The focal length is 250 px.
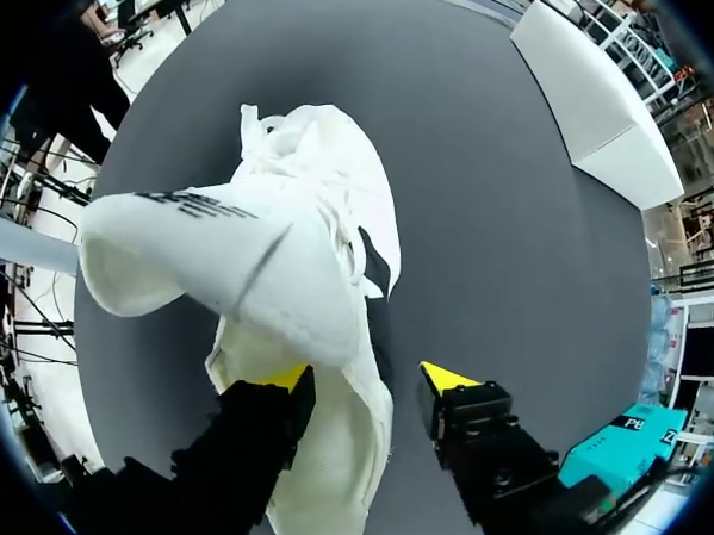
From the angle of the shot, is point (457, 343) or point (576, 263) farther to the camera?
point (576, 263)

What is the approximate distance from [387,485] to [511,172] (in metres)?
0.349

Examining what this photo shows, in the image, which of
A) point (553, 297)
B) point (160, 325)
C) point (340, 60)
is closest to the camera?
point (160, 325)

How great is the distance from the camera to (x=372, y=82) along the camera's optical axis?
0.753 ft

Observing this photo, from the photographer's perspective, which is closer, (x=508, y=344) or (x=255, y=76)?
(x=508, y=344)

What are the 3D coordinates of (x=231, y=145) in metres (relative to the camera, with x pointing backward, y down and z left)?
(-0.206, -0.121, 0.126)

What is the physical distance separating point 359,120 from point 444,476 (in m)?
0.364

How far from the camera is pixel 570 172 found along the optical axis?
237 millimetres

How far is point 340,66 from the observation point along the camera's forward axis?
232mm

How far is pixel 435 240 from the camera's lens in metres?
0.205

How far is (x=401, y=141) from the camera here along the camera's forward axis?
21.8cm

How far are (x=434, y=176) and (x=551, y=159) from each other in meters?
0.198

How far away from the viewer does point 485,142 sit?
8.97 inches

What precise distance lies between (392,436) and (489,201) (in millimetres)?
236

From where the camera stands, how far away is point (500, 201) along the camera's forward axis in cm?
21.7

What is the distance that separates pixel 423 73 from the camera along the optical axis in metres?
0.239

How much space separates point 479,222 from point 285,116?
8.62 inches

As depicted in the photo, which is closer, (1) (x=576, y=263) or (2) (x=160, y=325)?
(2) (x=160, y=325)

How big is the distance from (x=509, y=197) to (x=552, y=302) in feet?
0.400

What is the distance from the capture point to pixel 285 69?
0.226 meters

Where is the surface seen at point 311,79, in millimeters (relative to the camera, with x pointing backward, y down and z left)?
(-225, -217, 54)

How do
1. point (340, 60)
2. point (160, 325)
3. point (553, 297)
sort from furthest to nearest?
point (340, 60) > point (553, 297) > point (160, 325)

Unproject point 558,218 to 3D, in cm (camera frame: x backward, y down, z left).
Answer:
(-22.2, -6.0, -23.8)
